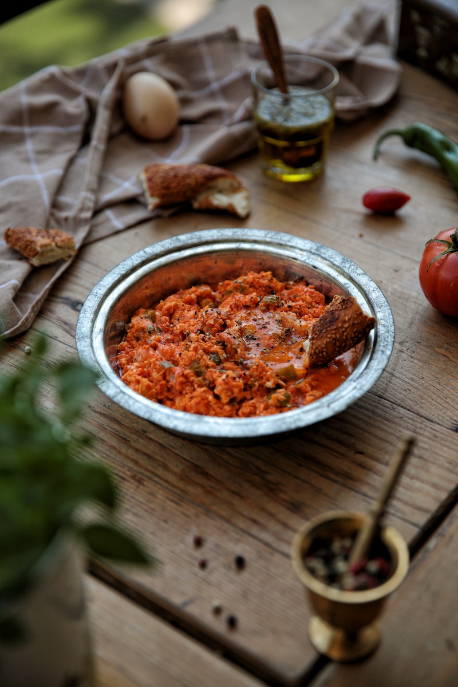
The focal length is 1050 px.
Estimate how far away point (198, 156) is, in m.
0.82
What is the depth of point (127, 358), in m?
0.64
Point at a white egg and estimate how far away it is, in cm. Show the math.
Pixel: (150, 106)
Edges: (137, 71), (162, 138)
Span in the image = √((162 − 137)² + (138 − 71)²) = 72 px
Actual span ≈ 5.7 cm
Distance = focal length × actual span / span in the image = 1050 × 5.7 / 72 = 83.1 cm
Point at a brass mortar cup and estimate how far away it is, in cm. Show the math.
Pixel: (344, 607)
Edges: (343, 510), (347, 662)
Span in the image = √((347 − 343)² + (662 − 510)²) = 152 px
Actual span ≈ 7.3 cm
Distance = focal length × actual span / span in the image = 1050 × 7.3 / 152 = 50.4 cm
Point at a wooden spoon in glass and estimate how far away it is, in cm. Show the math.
Pixel: (271, 44)
Edges: (260, 4), (284, 93)
Span in the image = √((284 − 260)² + (93 − 4)²) = 92 px
Actual span ≈ 6.9 cm
Distance = focal length × actual span / span in the image = 1050 × 6.9 / 92 = 78.8 cm
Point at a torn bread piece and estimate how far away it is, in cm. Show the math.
Pixel: (194, 188)
Edges: (139, 178), (249, 197)
Span in the image = √((249 − 139)² + (197 − 178)²) = 112 px
Actual span ≈ 8.3 cm
Distance = focal length × actual span / span in the image = 1050 × 8.3 / 112 = 77.8 cm
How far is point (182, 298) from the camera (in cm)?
68.3
